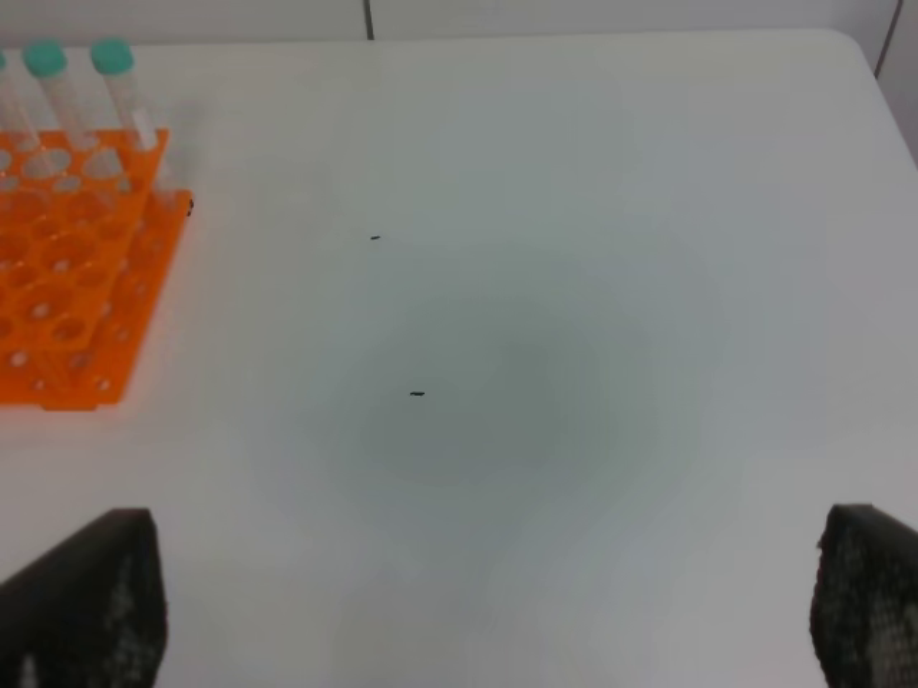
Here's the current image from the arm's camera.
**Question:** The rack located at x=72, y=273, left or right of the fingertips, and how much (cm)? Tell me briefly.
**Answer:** 20.3 cm to the left or so.

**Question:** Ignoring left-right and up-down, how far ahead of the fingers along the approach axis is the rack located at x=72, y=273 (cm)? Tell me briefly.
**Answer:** Around 33.5 cm to go.

